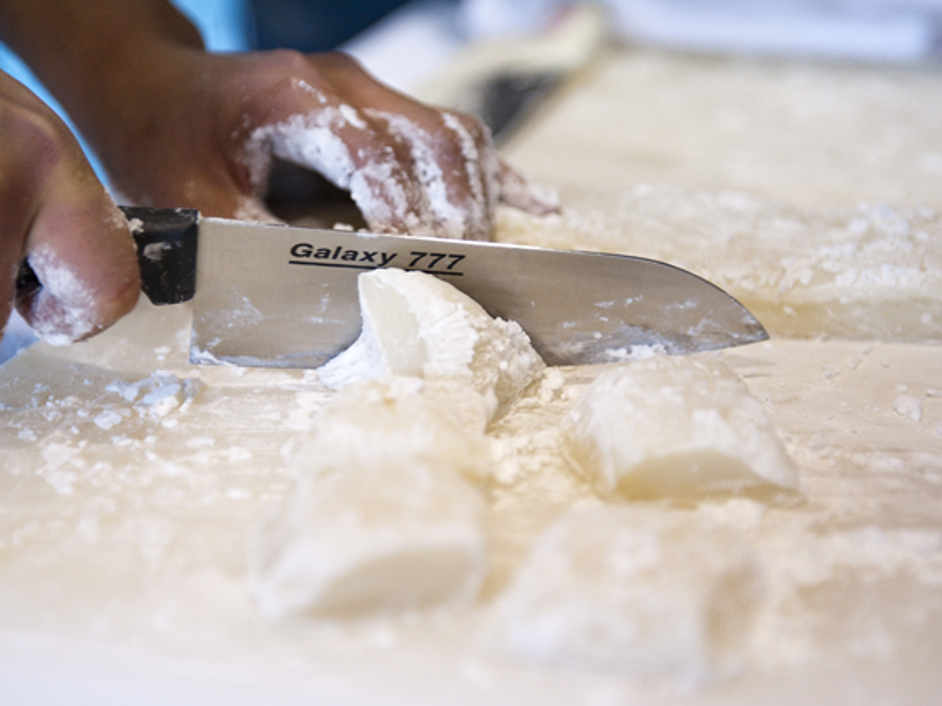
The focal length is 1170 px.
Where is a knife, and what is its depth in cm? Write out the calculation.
Pixel: (323, 308)
Opposite edges: (24, 268), (761, 328)
Apparent size = √((761 - 24)² + (328 - 268)²) = 739 px
Actual size ≈ 22.5 cm
Distance from the camera = focal length · actual size / apparent size = 1170 · 22.5 / 739 = 35.6 cm
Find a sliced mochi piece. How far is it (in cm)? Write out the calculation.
Pixel: (632, 595)
Opposite edges: (499, 602), (761, 592)
Apparent size = √((761 - 499)² + (602 - 592)²) = 262 px
Actual size ≈ 5.8 cm
Distance from the camera = focal length · actual size / apparent size = 1170 · 5.8 / 262 = 25.9 cm
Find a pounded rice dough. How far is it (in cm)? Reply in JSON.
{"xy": [793, 261], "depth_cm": 38.8}
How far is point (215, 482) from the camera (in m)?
0.314
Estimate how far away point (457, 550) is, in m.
0.262
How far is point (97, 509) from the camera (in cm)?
30.4
